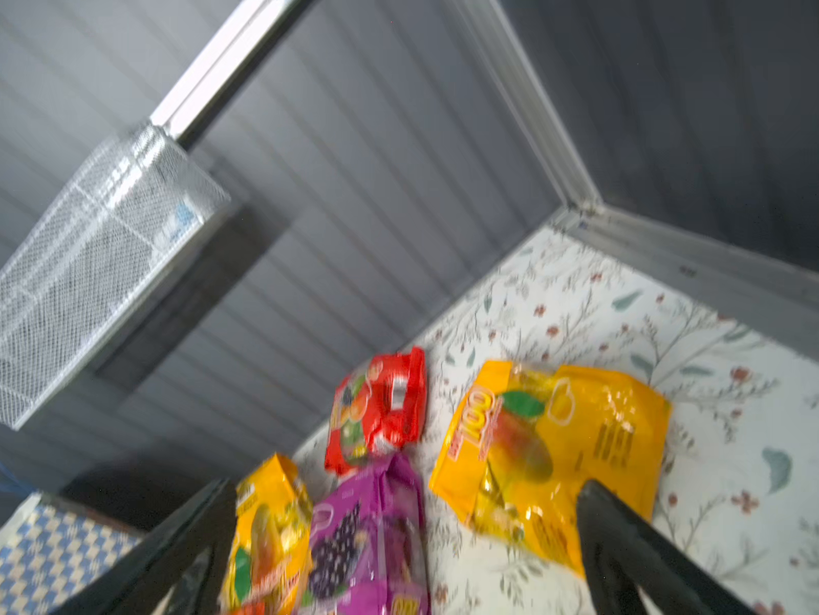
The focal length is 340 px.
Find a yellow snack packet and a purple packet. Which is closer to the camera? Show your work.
Yellow snack packet: pixel (544, 430), depth ≈ 26.2 cm
Purple packet: pixel (367, 575), depth ≈ 29.6 cm
Compare the depths: 26.2 < 29.6
Closer: yellow snack packet
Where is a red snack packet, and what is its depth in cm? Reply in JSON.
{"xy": [381, 395], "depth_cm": 46.9}
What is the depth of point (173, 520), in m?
0.076
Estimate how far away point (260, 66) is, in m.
0.441
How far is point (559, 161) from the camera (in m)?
0.540
